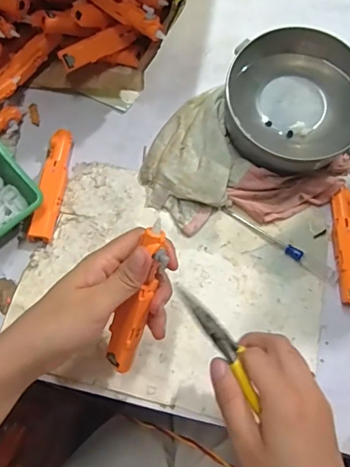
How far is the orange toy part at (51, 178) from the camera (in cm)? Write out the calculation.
Edge pixels: (65, 129), (39, 241)
Actual size across the view ≈ 11.6 cm
Size in the image = √((65 − 39)² + (241 − 129)²) = 115 px
Focal length ≈ 450 px
Distance from the camera = focal length × actual size ÷ size in the image = 450 × 11.6 ÷ 115 = 45.4 cm
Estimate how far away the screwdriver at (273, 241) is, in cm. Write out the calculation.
Edge pixels: (224, 208), (335, 281)
Actual size across the view ≈ 13.2 cm
Size in the image = √((335 − 224)² + (281 − 208)²) = 133 px
Distance from the camera = focal length × actual size ÷ size in the image = 450 × 13.2 ÷ 133 = 44.7 cm
